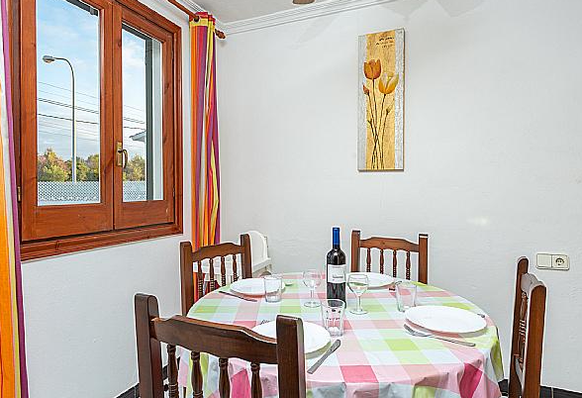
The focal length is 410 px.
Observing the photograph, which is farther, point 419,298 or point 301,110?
point 301,110

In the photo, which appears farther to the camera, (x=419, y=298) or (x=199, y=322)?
(x=419, y=298)

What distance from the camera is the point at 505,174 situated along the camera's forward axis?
233 cm

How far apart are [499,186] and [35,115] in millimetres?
2424

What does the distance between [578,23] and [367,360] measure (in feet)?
7.21

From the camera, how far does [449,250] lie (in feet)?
8.09

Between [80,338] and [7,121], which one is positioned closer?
[7,121]

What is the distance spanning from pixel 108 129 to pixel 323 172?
1.35 m

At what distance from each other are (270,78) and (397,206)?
4.29ft

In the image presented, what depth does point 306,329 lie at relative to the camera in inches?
50.2

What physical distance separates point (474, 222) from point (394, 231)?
0.49 metres

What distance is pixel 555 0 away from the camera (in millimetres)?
2212

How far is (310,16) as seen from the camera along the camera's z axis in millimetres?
2865

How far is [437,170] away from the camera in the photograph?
2492 millimetres

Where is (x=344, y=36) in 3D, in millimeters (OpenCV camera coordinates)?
(364, -1087, 2757)

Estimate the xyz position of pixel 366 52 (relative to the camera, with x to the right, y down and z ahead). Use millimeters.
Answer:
(494, -946, 2666)

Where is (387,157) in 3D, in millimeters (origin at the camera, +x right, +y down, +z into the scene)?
(621, -263, 2608)

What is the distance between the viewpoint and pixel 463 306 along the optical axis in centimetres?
155

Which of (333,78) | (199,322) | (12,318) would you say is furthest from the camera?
(333,78)

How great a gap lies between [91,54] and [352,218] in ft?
5.86

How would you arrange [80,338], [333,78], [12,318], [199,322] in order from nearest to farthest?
[199,322] < [12,318] < [80,338] < [333,78]

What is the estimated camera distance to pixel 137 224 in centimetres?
247

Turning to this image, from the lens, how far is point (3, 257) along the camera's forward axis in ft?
5.02
